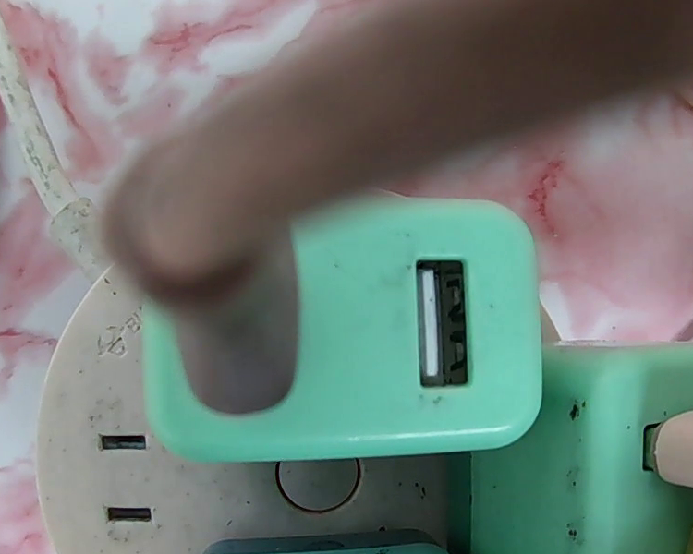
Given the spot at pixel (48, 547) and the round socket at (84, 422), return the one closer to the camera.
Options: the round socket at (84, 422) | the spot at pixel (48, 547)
the round socket at (84, 422)
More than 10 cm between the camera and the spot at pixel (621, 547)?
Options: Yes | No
No
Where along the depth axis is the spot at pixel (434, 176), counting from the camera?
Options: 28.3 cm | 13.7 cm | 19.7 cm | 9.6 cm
13.7 cm
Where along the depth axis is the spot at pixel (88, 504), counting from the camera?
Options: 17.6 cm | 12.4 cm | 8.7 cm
8.7 cm
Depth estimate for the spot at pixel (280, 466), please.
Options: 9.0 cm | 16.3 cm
9.0 cm
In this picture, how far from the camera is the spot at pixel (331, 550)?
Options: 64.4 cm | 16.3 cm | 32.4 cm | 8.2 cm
8.2 cm
